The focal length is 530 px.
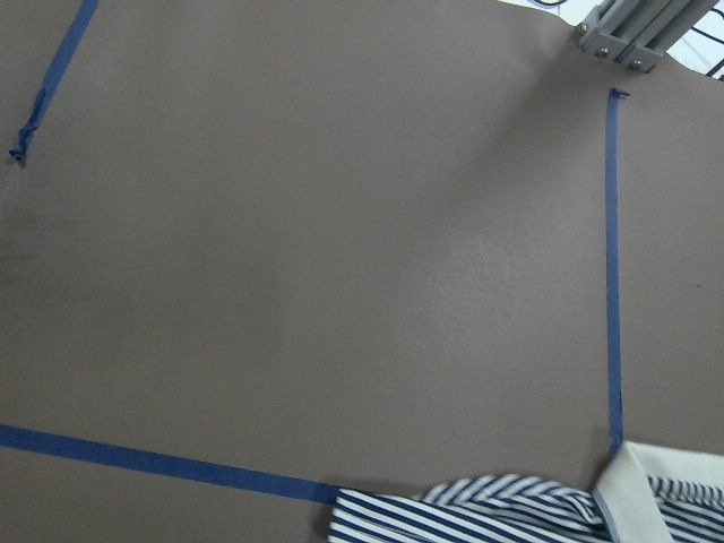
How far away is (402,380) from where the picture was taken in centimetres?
31.5

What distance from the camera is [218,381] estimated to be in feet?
0.96

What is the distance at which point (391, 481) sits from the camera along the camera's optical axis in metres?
0.29

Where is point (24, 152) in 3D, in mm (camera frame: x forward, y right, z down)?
(312, -201, -73)

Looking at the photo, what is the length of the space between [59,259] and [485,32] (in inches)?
14.06

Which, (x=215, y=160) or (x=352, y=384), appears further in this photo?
(x=215, y=160)

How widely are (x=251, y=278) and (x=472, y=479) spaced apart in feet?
0.57

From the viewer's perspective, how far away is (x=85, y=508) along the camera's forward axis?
0.851ft

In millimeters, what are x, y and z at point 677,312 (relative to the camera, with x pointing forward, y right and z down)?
(377, 225, 27)

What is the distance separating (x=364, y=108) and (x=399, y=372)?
190 millimetres

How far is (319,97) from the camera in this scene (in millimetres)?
372

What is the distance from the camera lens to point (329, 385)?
1.003 feet

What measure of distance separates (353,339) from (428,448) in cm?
7.6

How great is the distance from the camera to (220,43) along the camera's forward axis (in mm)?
369

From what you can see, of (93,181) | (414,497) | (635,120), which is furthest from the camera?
(635,120)

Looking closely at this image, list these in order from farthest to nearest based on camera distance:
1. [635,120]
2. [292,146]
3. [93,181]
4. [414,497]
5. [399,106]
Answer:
[635,120] > [399,106] > [292,146] > [93,181] > [414,497]

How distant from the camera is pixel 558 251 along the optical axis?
0.37 metres

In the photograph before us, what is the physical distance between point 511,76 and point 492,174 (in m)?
0.10

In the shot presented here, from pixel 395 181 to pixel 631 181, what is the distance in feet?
0.64

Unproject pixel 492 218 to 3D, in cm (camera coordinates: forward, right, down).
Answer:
(36.9, 9.1, -3.9)

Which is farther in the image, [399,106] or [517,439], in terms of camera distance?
[399,106]

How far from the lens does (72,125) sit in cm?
32.5

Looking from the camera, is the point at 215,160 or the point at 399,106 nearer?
the point at 215,160
